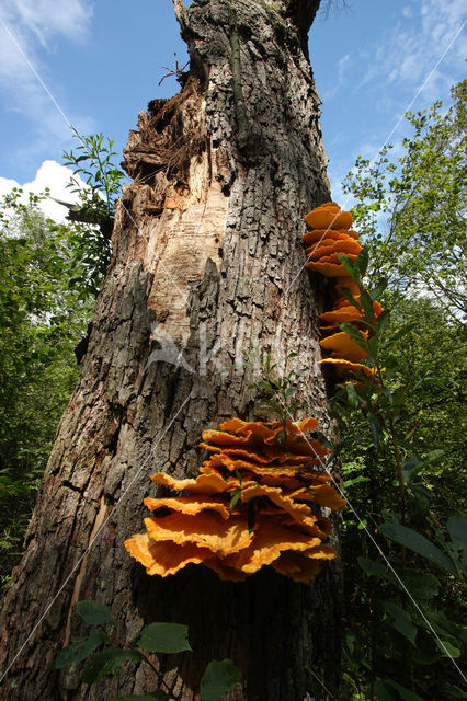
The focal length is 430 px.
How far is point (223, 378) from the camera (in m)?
0.902
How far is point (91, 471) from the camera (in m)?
0.851
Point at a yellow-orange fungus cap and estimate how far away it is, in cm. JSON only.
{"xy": [202, 531], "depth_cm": 68.6}
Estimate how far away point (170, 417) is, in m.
0.856
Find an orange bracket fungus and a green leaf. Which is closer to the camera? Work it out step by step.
Orange bracket fungus: at (243, 507), depth ≈ 73.7 cm
Green leaf: at (417, 544), depth ≈ 57.8 cm
Depths: 57.8 < 73.7
Closer to the camera: green leaf
